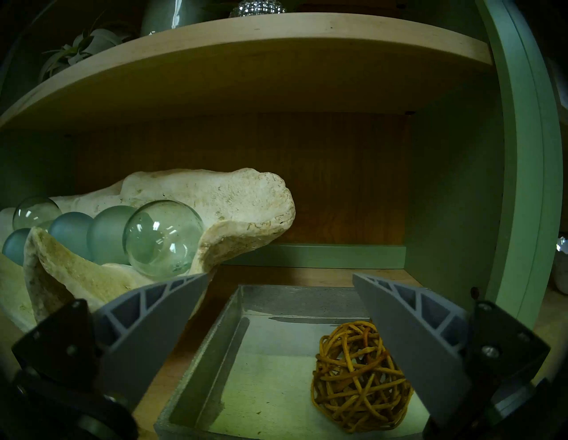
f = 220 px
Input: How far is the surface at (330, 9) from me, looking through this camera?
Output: About 38.6 cm
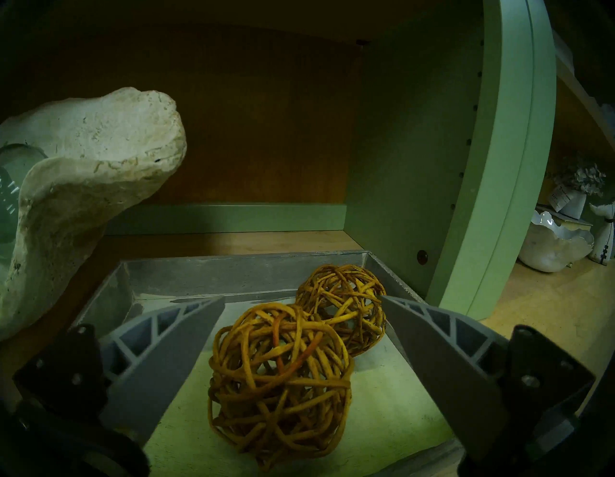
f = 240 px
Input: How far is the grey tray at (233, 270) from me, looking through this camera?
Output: About 24.2 cm
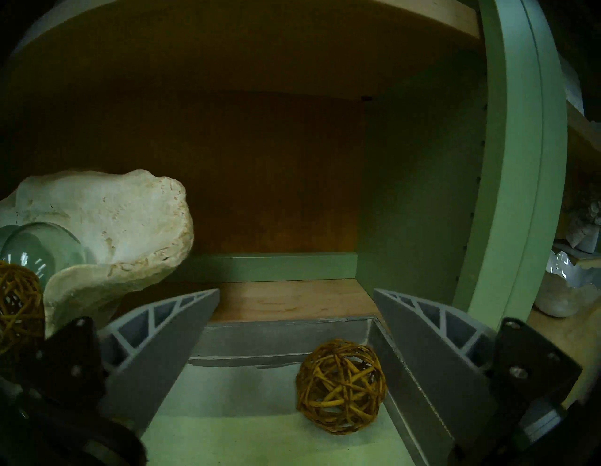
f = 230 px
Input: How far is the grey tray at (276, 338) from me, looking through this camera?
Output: About 25.2 cm
